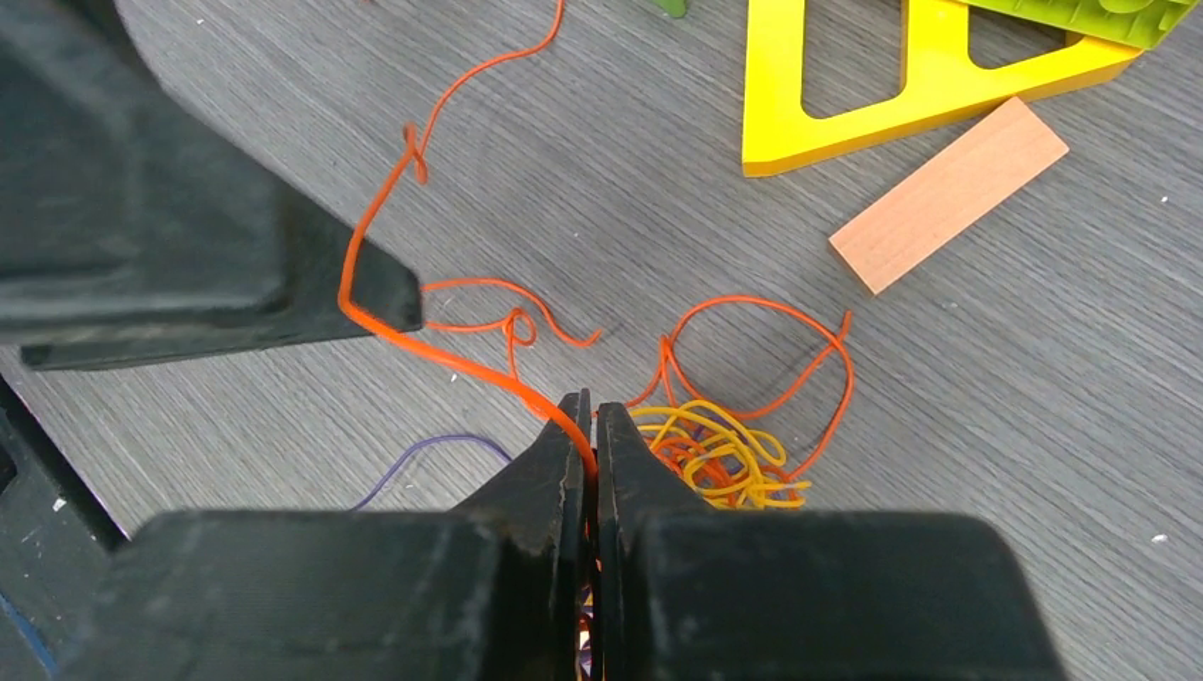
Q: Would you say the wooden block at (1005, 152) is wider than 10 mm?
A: yep
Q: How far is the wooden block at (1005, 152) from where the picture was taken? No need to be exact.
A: Approximately 0.20 m.
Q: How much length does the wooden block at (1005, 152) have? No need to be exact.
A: It measures roughly 0.08 m.
